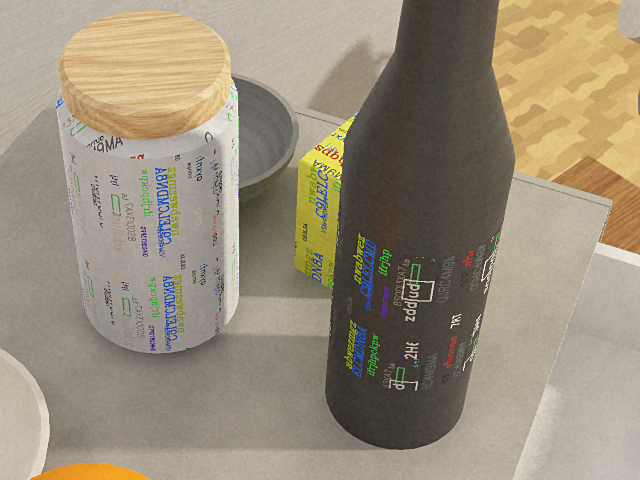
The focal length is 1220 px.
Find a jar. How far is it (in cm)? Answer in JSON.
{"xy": [152, 177], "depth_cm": 45.3}
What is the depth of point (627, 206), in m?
1.238
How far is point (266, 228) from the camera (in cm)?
59.1
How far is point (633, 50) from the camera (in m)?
3.009
